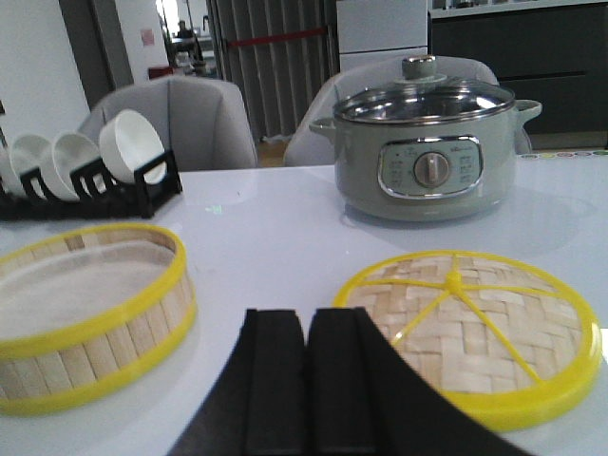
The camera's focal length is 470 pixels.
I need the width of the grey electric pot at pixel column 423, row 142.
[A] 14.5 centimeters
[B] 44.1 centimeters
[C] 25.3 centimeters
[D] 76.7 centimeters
C
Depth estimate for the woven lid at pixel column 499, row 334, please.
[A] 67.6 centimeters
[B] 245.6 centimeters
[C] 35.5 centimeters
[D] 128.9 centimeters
C
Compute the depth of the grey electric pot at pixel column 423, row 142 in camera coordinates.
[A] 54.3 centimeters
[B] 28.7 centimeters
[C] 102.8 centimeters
A
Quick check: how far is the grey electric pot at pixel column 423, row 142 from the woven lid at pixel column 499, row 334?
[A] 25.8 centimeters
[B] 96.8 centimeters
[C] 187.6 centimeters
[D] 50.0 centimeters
A
